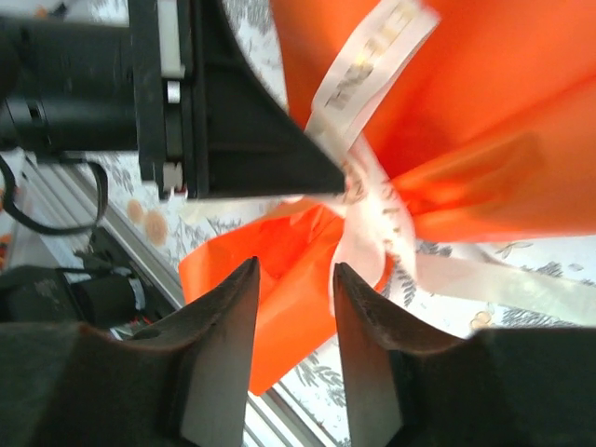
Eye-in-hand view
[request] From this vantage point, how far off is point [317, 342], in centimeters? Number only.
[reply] 25.1
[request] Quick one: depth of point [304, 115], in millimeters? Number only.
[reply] 229
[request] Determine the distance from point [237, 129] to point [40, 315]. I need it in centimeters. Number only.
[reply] 28.3
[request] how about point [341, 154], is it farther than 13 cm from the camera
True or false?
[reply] True
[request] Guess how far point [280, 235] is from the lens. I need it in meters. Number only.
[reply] 0.270
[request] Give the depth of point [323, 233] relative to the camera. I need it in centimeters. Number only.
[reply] 24.1
